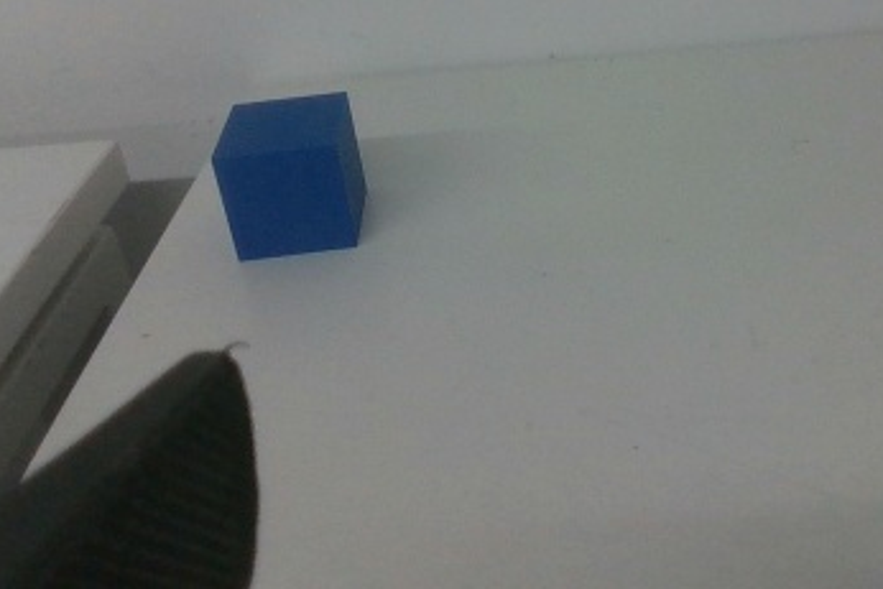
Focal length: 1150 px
Prompt: how much left or right till im lined up with the blue cube
(in mm) A rough figure will do.
Response: 115 to the left

Prompt: What's the remaining forward stroke to the blue cube? (in mm) A rough figure will do. Number only.
Response: 328

